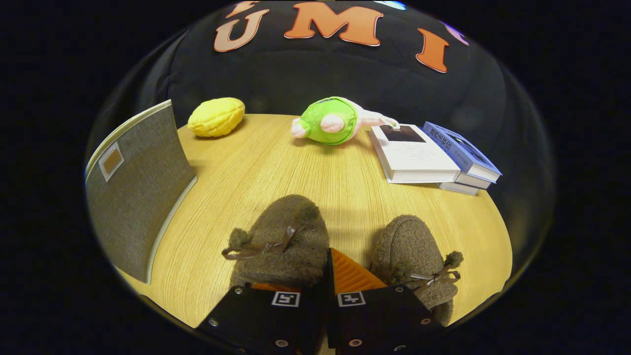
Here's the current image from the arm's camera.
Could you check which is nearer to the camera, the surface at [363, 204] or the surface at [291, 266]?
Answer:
The surface at [291, 266]
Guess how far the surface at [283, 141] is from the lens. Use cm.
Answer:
37.7 centimeters
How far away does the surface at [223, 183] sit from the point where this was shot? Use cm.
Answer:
25.6 centimeters
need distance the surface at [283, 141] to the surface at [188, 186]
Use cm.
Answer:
24.9 centimeters
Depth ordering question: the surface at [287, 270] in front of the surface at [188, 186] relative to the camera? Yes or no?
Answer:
Yes
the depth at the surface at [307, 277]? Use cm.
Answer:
8.9 centimeters
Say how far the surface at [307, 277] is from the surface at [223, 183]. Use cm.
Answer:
24.7 centimeters
